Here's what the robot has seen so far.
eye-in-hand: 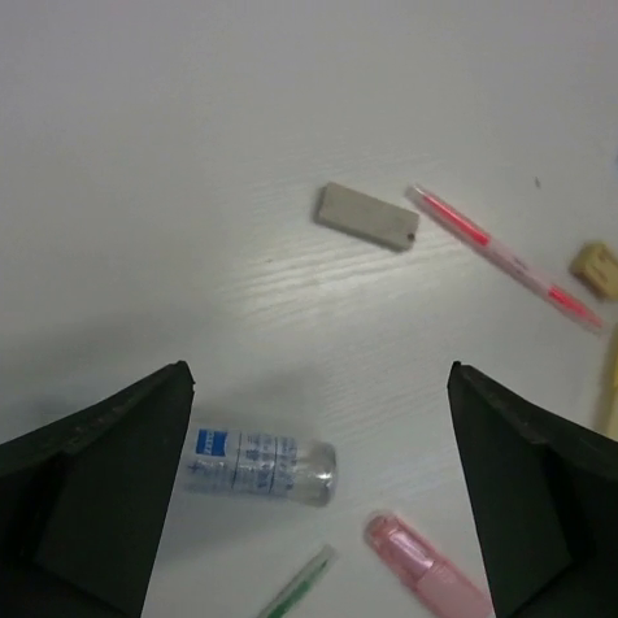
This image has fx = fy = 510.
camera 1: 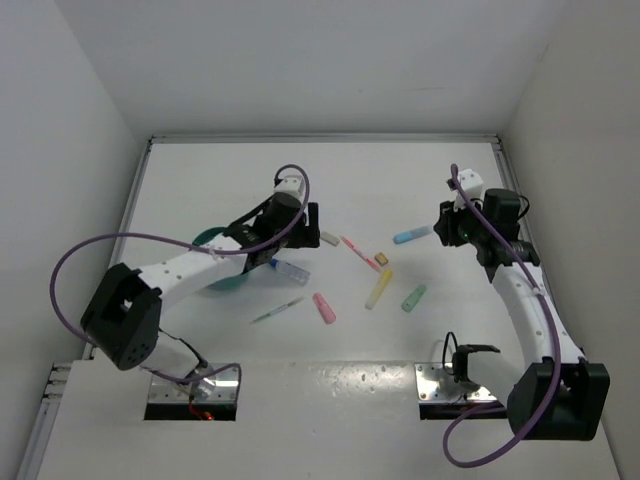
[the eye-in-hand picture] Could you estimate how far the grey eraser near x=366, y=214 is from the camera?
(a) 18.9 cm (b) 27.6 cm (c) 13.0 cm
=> (b) 27.6 cm
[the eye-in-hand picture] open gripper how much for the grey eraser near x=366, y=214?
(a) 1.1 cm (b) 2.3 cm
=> (b) 2.3 cm
